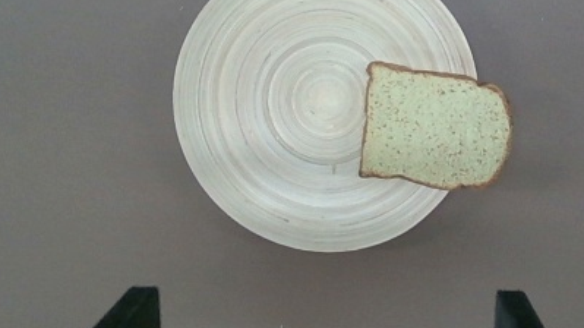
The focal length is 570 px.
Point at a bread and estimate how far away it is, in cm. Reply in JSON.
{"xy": [438, 128], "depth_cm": 53.4}
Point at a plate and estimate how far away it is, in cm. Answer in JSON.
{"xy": [278, 51], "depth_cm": 57.1}
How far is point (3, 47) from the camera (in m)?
0.591
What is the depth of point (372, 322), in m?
0.611
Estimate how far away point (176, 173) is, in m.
0.602
